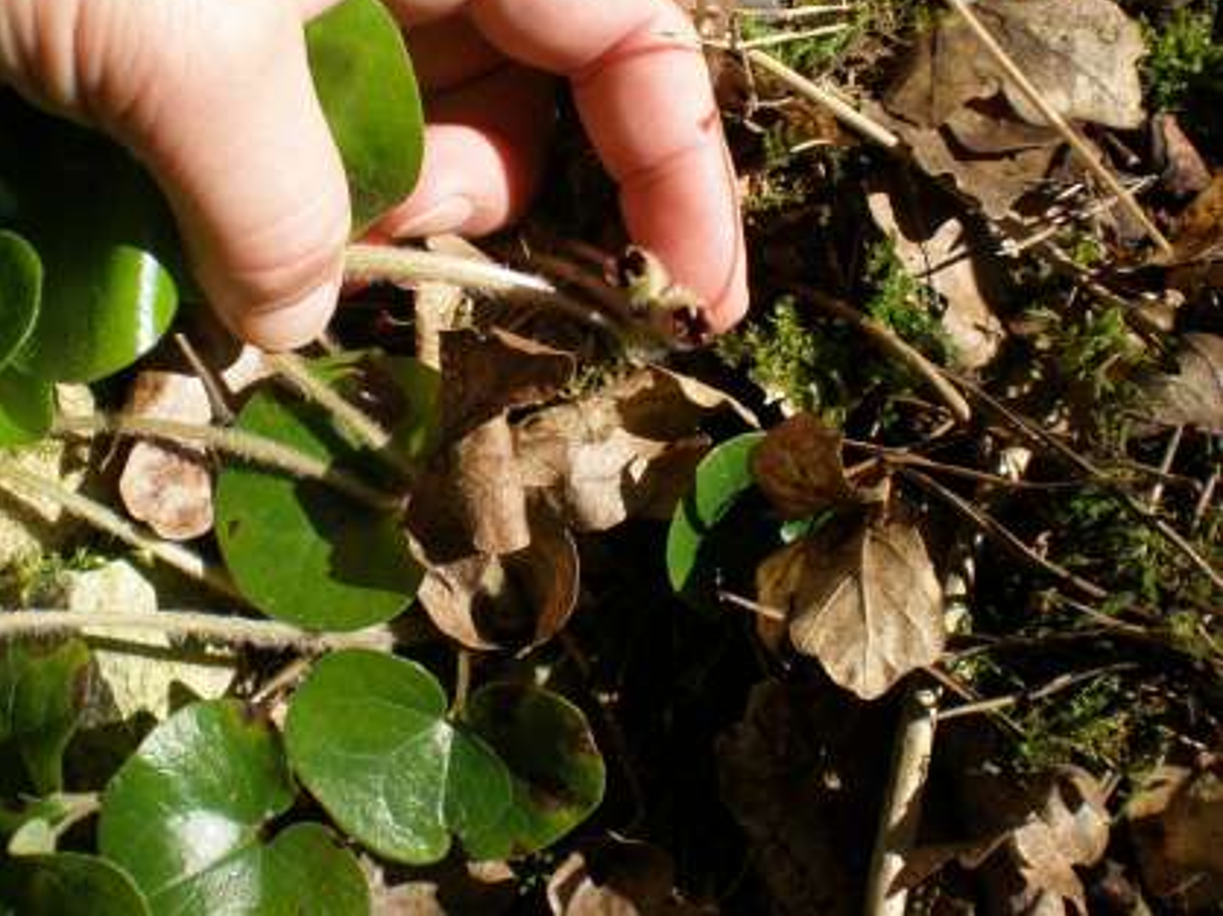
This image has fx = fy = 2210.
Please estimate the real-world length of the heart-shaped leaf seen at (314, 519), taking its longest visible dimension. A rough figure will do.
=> 46 mm
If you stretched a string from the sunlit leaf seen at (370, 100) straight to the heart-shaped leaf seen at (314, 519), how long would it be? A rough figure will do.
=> 76 mm
